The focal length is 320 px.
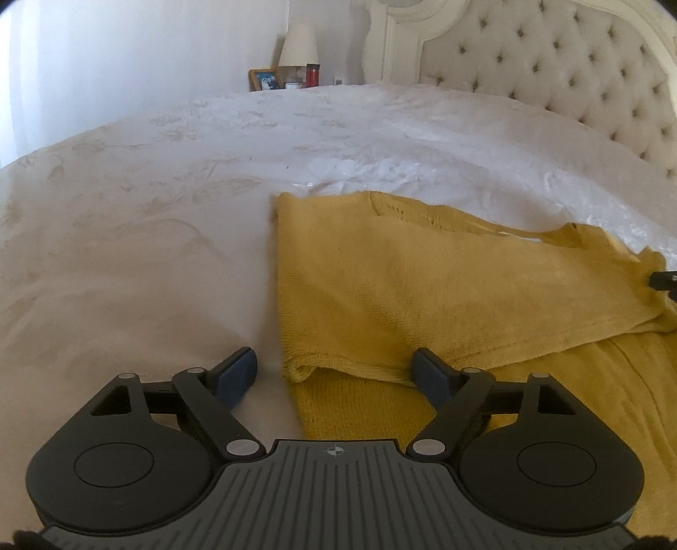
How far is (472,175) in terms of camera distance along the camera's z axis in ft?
1.22

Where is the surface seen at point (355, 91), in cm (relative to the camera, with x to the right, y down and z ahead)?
(5.8, -62.2, 86.9)

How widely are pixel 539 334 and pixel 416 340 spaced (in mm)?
73

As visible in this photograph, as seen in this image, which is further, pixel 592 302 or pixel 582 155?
pixel 582 155

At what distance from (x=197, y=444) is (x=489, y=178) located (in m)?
0.43

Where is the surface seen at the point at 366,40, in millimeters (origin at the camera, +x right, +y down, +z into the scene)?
(136, -1125, 1117)

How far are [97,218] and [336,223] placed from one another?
8.01 inches

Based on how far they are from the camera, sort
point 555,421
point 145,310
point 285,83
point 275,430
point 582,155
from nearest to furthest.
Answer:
point 555,421
point 275,430
point 145,310
point 582,155
point 285,83

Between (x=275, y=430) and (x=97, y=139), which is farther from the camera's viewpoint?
(x=97, y=139)

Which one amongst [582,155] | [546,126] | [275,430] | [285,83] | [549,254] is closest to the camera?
[275,430]

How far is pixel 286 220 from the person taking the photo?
220 millimetres

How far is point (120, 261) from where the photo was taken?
17.2 centimetres

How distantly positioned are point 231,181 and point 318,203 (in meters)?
0.10

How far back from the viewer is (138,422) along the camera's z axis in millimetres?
64

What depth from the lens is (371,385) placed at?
0.13m

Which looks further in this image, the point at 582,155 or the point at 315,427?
the point at 582,155

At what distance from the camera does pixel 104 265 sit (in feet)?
0.55

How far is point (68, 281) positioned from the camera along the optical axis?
5.98 inches

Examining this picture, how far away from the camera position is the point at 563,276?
7.34 inches

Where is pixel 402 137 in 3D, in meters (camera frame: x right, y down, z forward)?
(0.111, -0.254, 0.485)

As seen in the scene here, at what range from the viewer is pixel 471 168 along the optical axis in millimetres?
395

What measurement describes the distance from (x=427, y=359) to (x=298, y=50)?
1.59 metres

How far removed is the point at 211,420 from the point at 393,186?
0.29 m
